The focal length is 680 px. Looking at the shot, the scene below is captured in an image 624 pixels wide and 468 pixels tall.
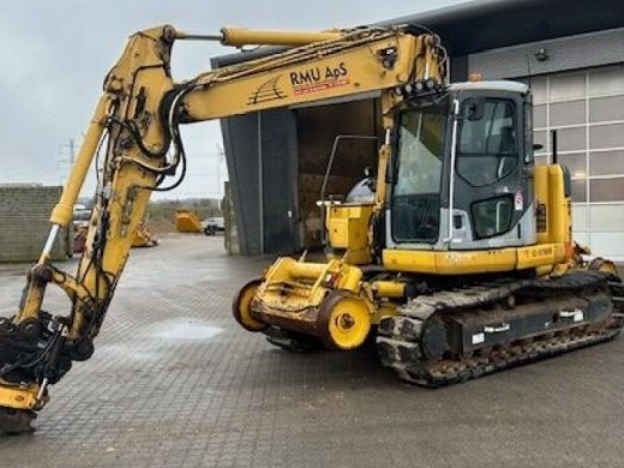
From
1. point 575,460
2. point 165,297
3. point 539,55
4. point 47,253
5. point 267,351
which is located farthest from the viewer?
point 539,55

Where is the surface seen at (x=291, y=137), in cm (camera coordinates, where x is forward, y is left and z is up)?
(2337, 70, 330)

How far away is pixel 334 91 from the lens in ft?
21.7

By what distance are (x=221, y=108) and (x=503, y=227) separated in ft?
10.2

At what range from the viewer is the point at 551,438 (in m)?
4.85

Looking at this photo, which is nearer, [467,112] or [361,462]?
[361,462]

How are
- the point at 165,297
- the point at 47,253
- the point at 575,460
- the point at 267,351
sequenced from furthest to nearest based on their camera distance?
the point at 165,297 > the point at 267,351 > the point at 47,253 > the point at 575,460

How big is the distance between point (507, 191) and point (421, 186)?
93cm

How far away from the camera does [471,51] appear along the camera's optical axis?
20.0 m

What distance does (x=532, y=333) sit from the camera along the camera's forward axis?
7138 millimetres

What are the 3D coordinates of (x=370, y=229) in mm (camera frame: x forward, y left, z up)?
(7264, -625, 45)

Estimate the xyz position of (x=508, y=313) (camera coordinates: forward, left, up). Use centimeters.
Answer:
(695, -202, -82)

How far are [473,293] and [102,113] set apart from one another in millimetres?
3885

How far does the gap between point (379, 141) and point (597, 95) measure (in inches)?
498

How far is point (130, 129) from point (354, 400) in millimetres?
3125

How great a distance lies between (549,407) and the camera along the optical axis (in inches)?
220

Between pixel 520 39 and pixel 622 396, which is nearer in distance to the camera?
pixel 622 396

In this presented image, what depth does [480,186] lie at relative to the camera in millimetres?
6773

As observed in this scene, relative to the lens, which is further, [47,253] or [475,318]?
[475,318]

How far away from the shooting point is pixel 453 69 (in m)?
20.6

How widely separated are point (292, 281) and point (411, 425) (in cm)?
247

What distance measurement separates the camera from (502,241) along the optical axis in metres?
6.98

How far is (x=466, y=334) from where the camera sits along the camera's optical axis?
6458 millimetres
